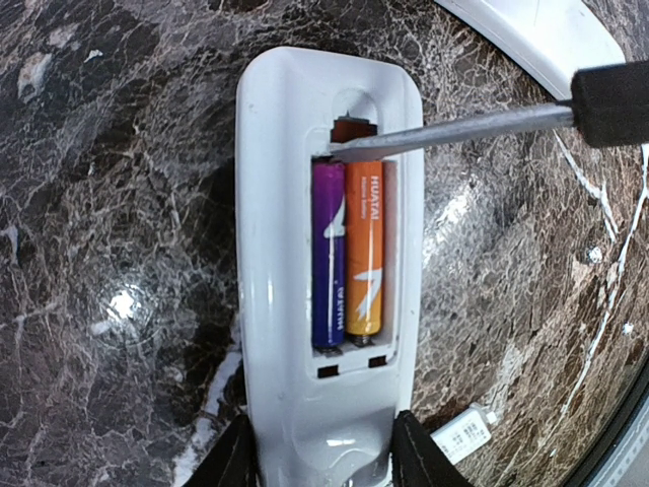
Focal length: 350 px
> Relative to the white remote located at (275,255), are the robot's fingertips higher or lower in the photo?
lower
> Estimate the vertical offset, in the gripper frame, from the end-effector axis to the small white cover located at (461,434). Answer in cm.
down 2.5 centimeters
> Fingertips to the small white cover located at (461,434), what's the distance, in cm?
roughly 6.0 centimeters
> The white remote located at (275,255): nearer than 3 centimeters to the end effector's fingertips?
no
